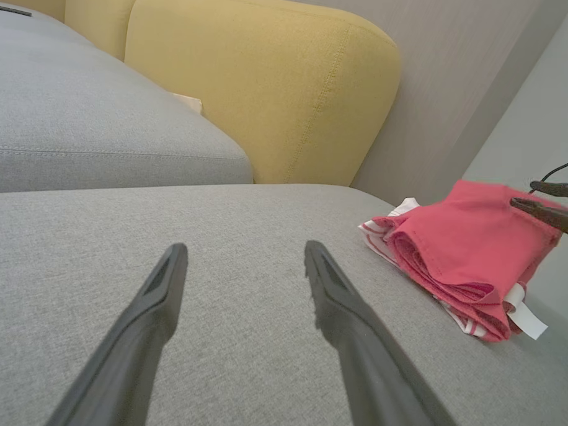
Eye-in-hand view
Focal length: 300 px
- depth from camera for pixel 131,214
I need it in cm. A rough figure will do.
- 26 centimetres
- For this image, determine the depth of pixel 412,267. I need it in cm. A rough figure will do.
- 33 centimetres
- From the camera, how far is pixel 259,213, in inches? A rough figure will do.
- 14 inches
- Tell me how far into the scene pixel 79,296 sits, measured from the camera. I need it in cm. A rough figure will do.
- 16 centimetres
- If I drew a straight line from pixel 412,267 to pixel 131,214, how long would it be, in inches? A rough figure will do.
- 11 inches
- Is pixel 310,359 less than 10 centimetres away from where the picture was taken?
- no
